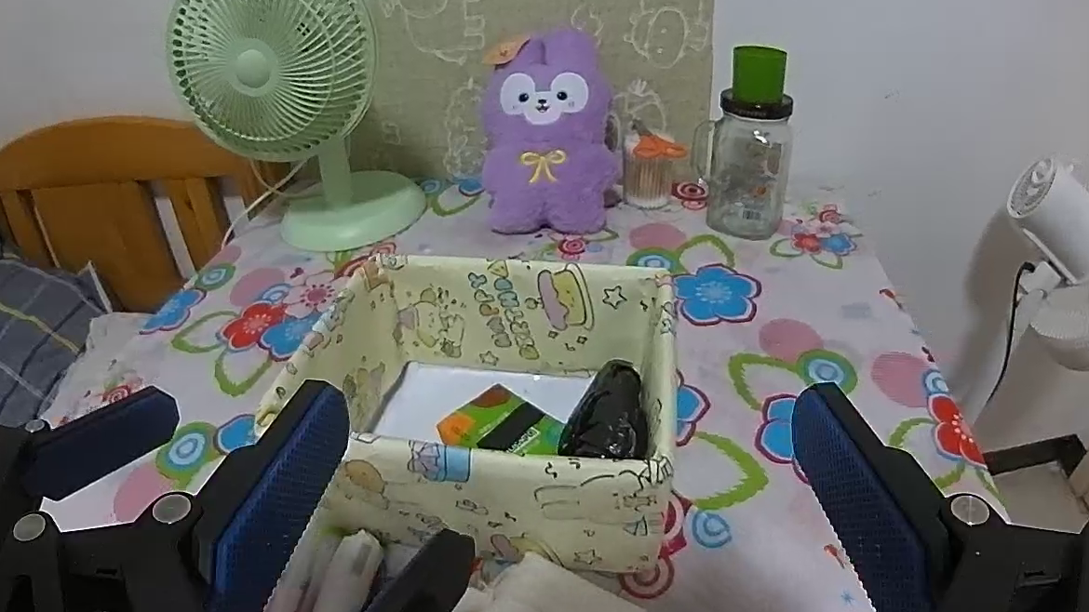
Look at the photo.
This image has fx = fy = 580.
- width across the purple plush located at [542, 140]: 129 millimetres
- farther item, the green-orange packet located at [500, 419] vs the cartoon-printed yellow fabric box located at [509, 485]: the green-orange packet
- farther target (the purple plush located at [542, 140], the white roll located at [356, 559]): the purple plush
